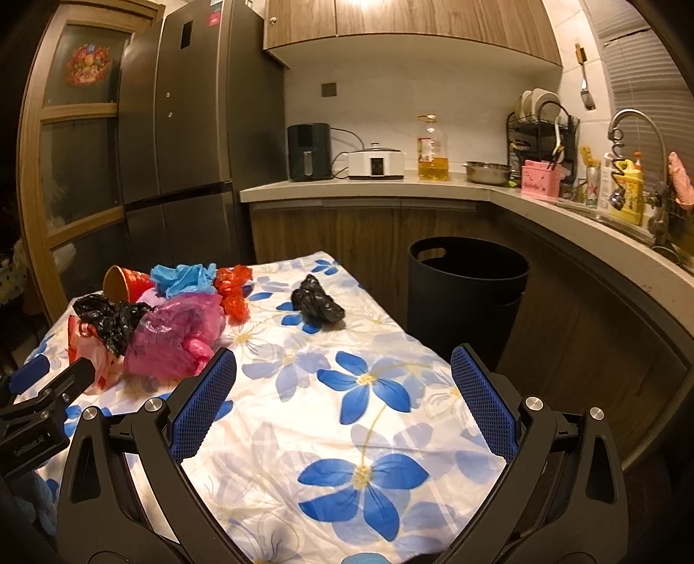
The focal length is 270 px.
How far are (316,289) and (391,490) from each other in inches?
11.00

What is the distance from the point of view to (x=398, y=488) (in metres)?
0.159

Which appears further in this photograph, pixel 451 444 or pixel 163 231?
pixel 163 231

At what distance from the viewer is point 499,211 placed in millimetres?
795

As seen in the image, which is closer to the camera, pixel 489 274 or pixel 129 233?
pixel 489 274

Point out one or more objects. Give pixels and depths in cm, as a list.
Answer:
- kitchen counter [369, 187]: 91.3 cm
- pink bag [174, 339]: 23.6 cm
- black bin [469, 282]: 33.0 cm
- blue bag [182, 276]: 30.1 cm
- tipped paper cup [119, 282]: 27.6 cm

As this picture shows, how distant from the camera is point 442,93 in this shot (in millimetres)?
1152

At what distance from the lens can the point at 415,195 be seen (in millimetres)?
894

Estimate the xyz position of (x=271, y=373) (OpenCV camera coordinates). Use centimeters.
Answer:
(-8.3, 11.2, 28.1)

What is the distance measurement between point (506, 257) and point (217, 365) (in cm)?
52.2

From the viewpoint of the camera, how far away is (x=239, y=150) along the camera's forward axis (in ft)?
3.099

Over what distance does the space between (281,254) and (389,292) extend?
0.478 meters

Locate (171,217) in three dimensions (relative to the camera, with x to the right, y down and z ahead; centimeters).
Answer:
(-75.0, -25.7, 95.8)

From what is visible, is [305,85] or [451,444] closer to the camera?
[451,444]

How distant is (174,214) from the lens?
3.114 ft

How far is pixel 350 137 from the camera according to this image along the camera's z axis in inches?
52.69

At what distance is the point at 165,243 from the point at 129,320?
1021 millimetres

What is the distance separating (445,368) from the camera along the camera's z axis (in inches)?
11.26
